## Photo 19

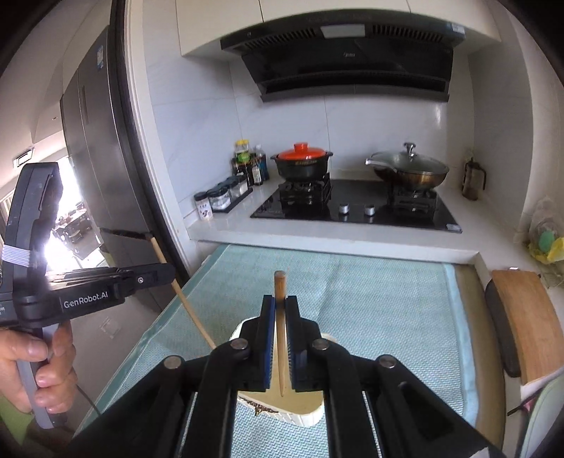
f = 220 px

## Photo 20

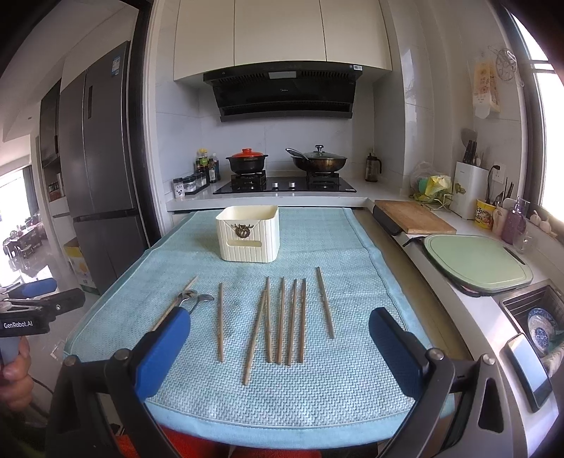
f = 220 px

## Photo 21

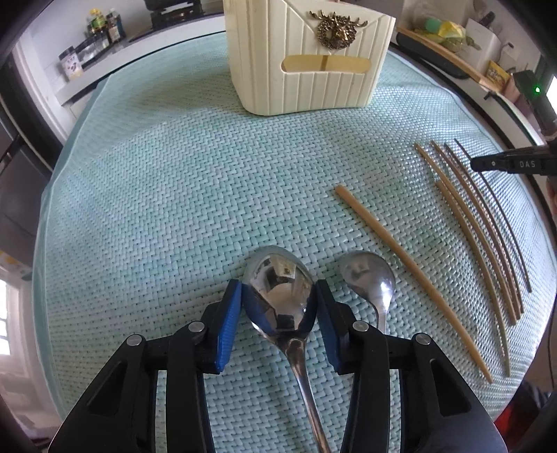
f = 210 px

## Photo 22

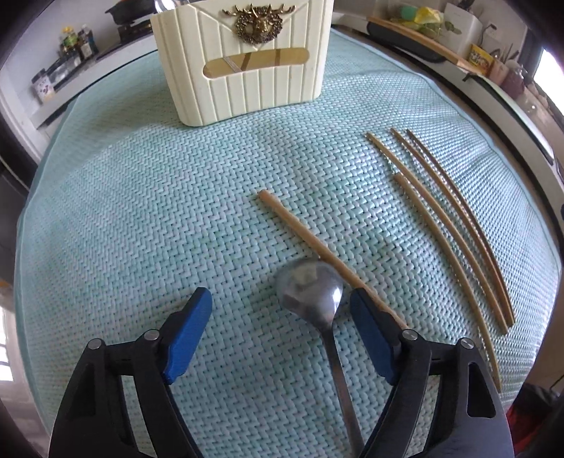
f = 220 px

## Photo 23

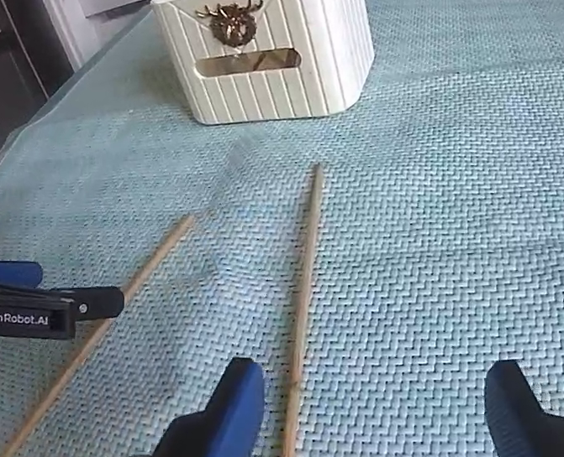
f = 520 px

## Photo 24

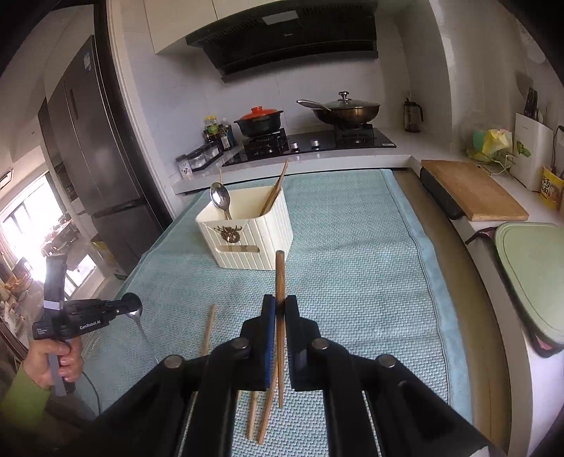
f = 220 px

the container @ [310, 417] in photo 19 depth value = 0.211 m.
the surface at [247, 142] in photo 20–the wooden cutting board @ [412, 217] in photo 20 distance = 1.213 m.
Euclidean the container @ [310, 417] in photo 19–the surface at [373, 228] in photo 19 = 0.553 m.
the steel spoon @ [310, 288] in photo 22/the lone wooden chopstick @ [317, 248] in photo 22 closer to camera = The steel spoon.
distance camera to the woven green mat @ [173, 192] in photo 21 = 0.162 m.
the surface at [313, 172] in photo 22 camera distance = 0.162 m.
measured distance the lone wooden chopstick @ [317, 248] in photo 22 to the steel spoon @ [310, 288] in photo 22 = 0.031 m.
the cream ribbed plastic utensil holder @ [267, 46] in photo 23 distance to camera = 0.395 m.
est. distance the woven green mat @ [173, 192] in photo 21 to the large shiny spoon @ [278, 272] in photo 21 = 0.110 m.
